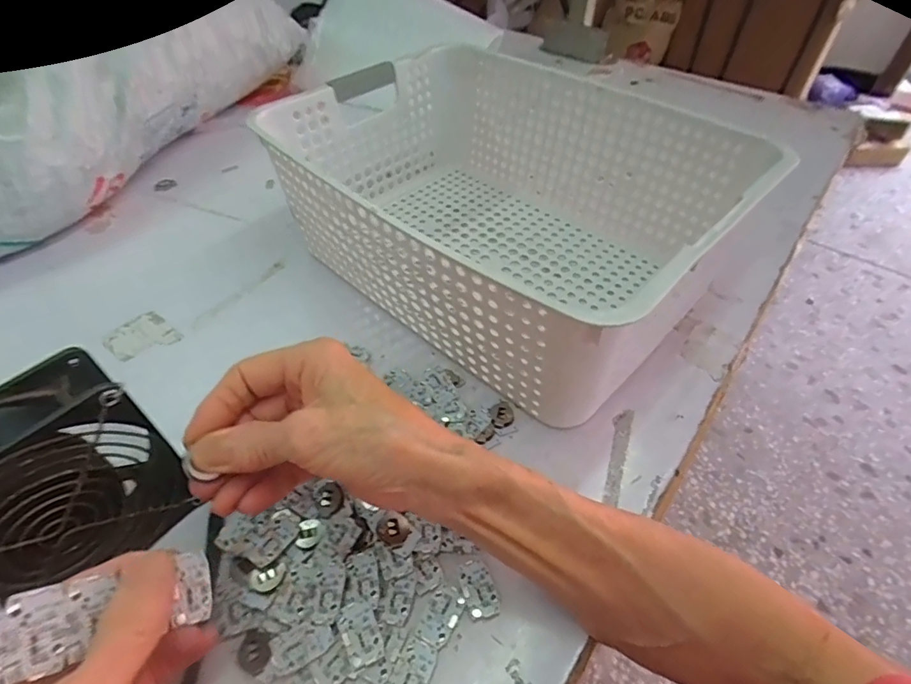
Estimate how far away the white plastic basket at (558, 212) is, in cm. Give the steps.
Edge pixels: (262, 108), (632, 373)
Real size: about 38.6 cm
Apparent size = sqrt((632 - 262)^2 + (373 - 108)^2) = 455 px
Focal length: about 500 px
Distance from the camera = focal length * real size / apparent size = 500 * 38.6 / 455 = 42.4 cm
